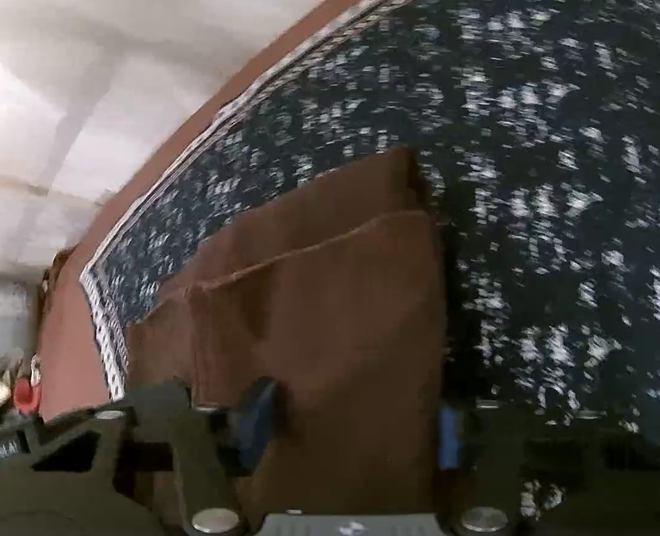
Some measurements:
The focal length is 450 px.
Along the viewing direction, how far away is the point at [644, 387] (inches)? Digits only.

4.1

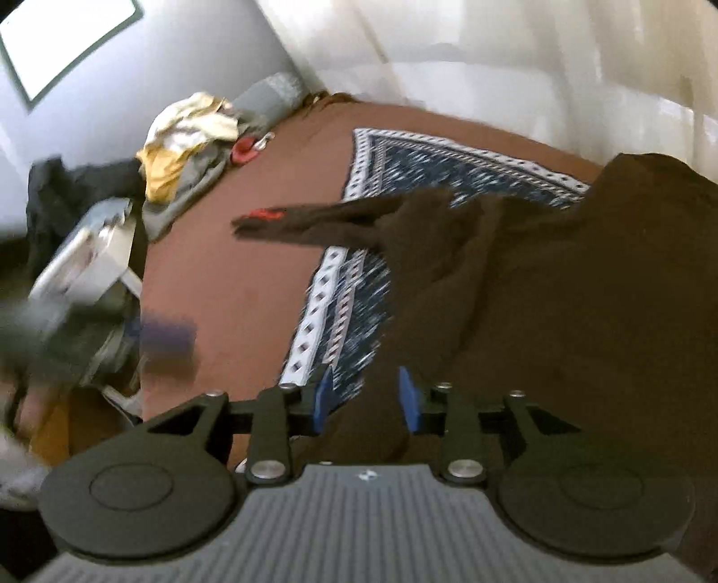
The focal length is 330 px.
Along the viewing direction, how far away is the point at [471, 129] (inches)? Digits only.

19.4

